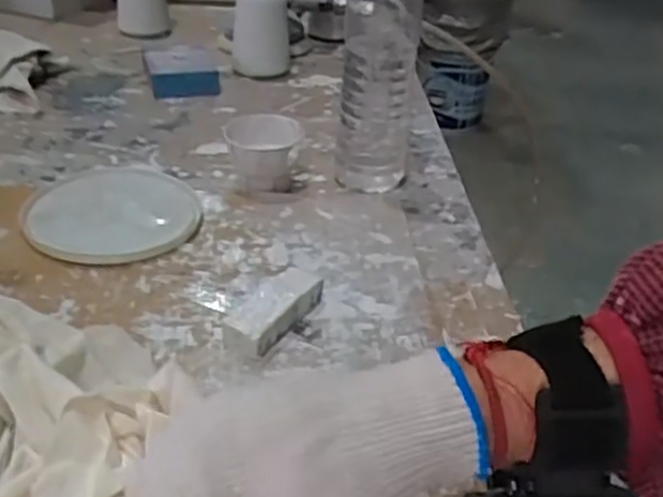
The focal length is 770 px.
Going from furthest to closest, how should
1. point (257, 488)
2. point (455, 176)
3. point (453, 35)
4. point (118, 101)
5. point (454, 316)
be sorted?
point (453, 35)
point (118, 101)
point (455, 176)
point (454, 316)
point (257, 488)

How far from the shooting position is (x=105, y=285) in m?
0.493

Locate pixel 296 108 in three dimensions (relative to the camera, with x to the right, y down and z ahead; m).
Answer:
(-0.036, -0.144, 0.795)

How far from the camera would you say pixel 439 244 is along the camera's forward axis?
57.5 centimetres

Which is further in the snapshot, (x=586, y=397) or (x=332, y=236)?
(x=332, y=236)

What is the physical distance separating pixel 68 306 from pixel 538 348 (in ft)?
0.990

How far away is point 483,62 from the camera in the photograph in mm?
2691

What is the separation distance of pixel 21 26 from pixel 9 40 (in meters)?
0.141

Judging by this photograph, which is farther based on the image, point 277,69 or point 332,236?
point 277,69

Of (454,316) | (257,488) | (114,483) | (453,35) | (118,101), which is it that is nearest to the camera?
(257,488)

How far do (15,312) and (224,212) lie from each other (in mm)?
207

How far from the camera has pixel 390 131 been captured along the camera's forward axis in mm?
602

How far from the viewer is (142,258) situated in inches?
20.39

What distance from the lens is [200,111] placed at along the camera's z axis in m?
0.760

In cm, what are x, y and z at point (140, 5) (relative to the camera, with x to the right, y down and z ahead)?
(-23.6, -30.0, 95.0)

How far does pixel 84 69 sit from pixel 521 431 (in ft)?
2.279

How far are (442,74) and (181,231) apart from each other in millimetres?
2151

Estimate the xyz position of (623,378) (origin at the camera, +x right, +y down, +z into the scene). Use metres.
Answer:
(0.102, 0.045, 0.271)

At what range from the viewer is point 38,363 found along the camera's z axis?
35.3cm

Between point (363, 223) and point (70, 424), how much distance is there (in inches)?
12.02

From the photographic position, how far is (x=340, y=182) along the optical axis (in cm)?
64.2

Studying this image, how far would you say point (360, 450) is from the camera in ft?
0.841

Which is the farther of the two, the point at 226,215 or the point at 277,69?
the point at 277,69
